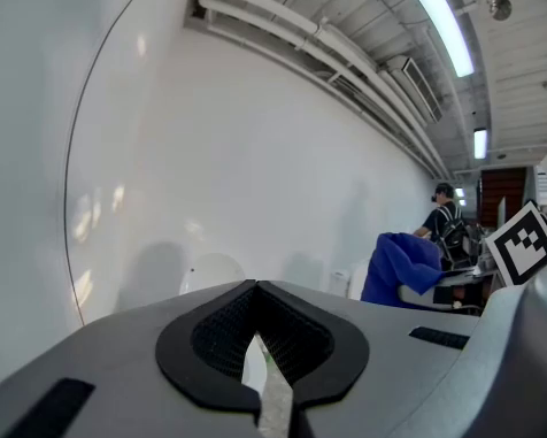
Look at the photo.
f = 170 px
Q: I want to know how far the point at (356, 118) is from the camera.
A: I'd estimate 1852 mm.
Q: Is the point at (360, 245) at less than 900 mm from the camera?
A: No
Q: How far do you reckon the point at (360, 245) is from the point at (378, 55)?
A: 2149 mm
Q: Could you estimate how far the point at (203, 93) is from the camera?
A: I'd say 970 mm.
